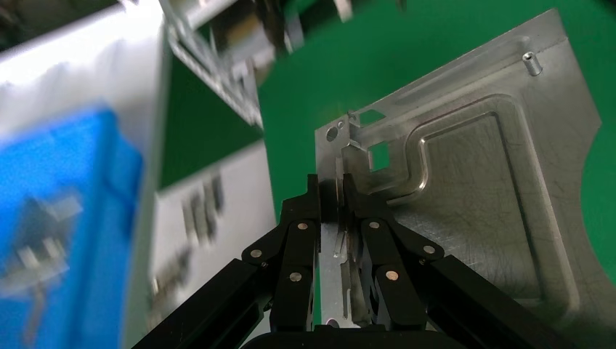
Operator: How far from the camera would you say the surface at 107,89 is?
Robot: About 453mm from the camera.
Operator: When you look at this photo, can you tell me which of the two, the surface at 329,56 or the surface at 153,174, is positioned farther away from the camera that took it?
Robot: Farther: the surface at 329,56
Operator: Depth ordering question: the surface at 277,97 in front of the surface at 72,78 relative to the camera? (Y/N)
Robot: N
